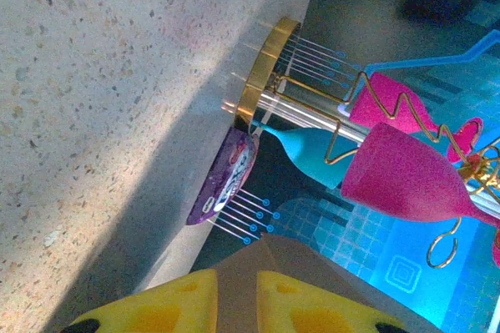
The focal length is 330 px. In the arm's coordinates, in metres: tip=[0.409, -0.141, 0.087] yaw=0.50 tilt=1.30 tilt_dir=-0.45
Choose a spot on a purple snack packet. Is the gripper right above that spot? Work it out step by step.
Purple snack packet: pixel (226, 178)
Spot straight below the gripper: (15, 175)
Offset right in the picture ≈ 0.069 m
Offset up in the picture ≈ -0.312 m
Picture right, in the arm's axes = (cos(yaw), sin(yaw)) = (cos(0.50), sin(0.50)) = (0.878, 0.479)
Picture up, in the arm's axes = (-sin(yaw), cos(yaw)) = (-0.479, 0.878)
Move = offset right · picture right + offset up · picture up = 0.069 · (0.878, 0.479) + (-0.312) · (-0.479, 0.878) = (0.210, -0.241) m
Goal = tip + move = (0.409, -0.141) + (0.210, -0.241) = (0.619, -0.382) m
Length of the move = √(0.210² + (-0.241)²) = 0.320 m
Lined up (within 0.02 m)? 0.320 ≥ 0.02, so no
